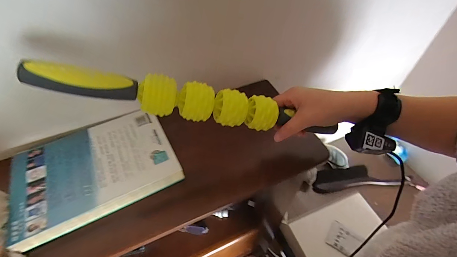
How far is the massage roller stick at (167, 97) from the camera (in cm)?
31.1
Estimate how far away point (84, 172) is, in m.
0.380
